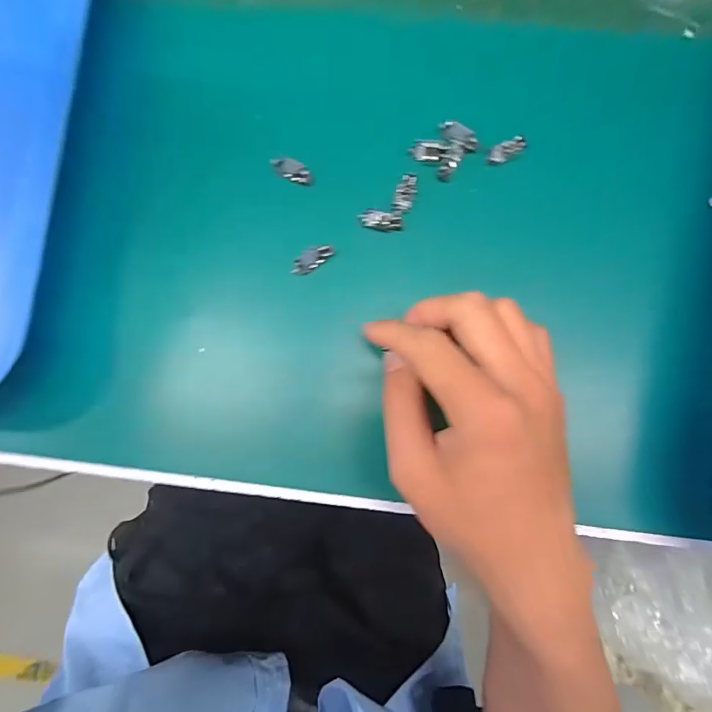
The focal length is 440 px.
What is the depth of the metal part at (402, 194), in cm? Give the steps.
Edges: (411, 174), (399, 213)
Actual span: about 2.5 cm
Span in the image = sqrt((411 - 399)^2 + (213 - 174)^2) = 41 px
Distance = focal length * actual span / span in the image = 440 * 2.5 / 41 = 26.8 cm
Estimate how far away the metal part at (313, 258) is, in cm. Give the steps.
Edges: (292, 272), (331, 246)
Actual span: about 2.8 cm
Span in the image = sqrt((331 - 292)^2 + (272 - 246)^2) = 47 px
Distance = focal length * actual span / span in the image = 440 * 2.8 / 47 = 26.2 cm
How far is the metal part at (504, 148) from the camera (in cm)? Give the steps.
Edges: (486, 161), (526, 140)
Actual span: about 2.7 cm
Span in the image = sqrt((526 - 486)^2 + (161 - 140)^2) = 45 px
Distance = focal length * actual span / span in the image = 440 * 2.7 / 45 = 26.4 cm
